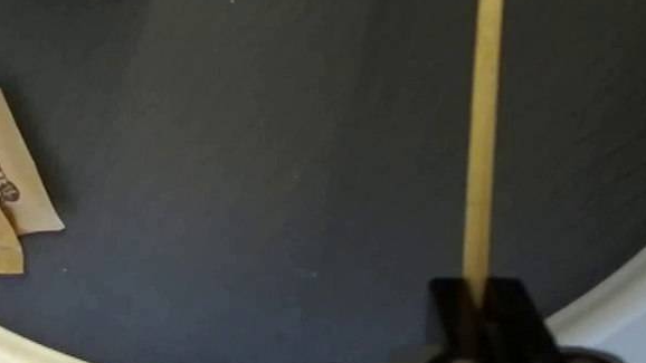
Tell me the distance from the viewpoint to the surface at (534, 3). 26.6cm
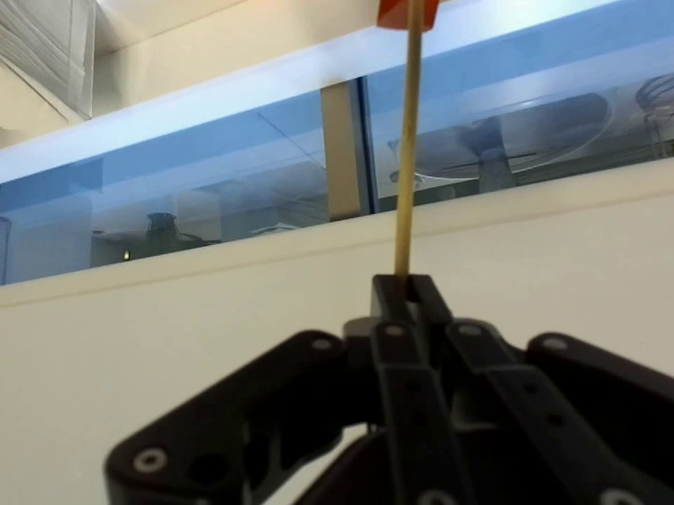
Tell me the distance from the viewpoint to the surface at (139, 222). 134.3cm
